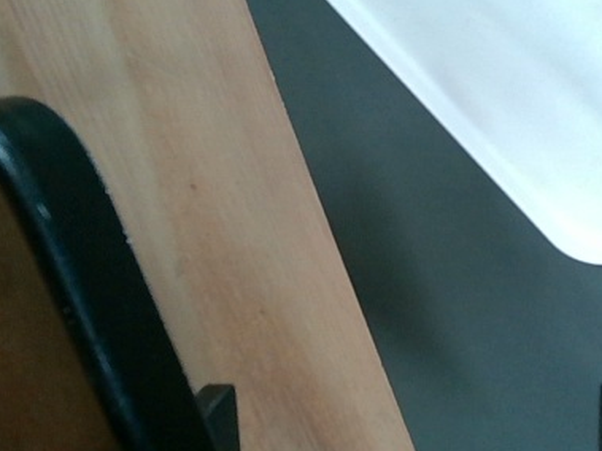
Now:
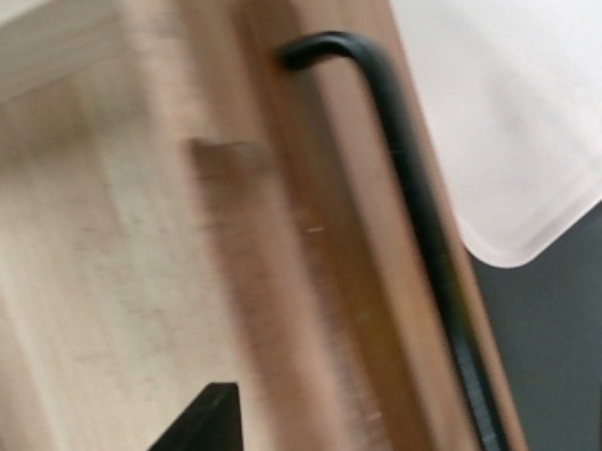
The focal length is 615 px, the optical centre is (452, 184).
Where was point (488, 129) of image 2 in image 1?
[575, 84]
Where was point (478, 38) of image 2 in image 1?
out of view
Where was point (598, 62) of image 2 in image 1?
out of view
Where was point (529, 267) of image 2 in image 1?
out of view
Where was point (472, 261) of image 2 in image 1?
[554, 256]
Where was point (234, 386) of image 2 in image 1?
on the gripper
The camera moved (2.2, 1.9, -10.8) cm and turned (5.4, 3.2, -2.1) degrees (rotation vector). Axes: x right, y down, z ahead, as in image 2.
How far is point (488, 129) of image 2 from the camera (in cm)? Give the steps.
Same point in image 1: (575, 84)
Lens distortion: small
With the camera's turn undone = (575, 84) rotated by (-5.4, -3.2, 2.1) degrees = (541, 147)
Parallax in x = 541 - 488 = 53 px
Pixels from centre = 541 - 452 = 89 px
Depth = (focal length * move right - pixels from centre * move ahead) / parallax = (615 * 2.2 - 89 * (-10.8)) / 53 = (1353 - (-961.2)) / 53 = 2314.2 / 53 = 43.7 cm
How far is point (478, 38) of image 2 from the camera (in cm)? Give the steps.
Same point in image 1: out of view, so can't triangulate
Depth ≈ 42.5 cm
